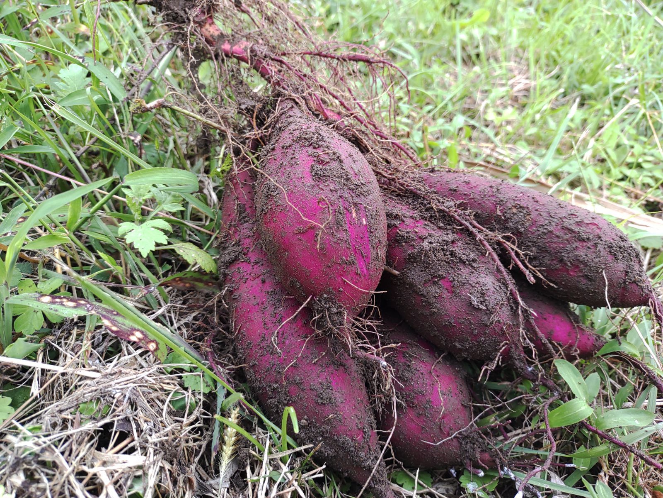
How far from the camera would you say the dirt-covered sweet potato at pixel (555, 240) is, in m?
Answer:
0.310 meters
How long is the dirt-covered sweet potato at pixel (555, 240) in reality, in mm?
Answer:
155 millimeters
